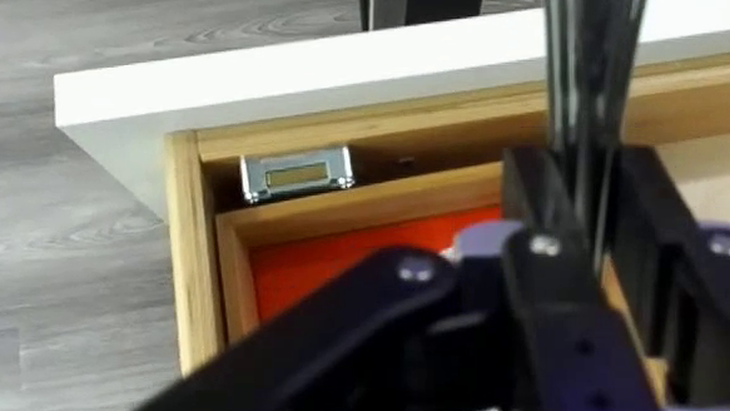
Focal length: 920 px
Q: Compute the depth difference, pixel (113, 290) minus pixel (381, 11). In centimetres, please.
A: 71.5 cm farther.
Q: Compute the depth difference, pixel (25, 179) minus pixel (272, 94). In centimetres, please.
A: 84.3 cm farther.
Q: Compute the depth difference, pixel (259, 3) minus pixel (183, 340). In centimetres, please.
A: 88.0 cm farther.
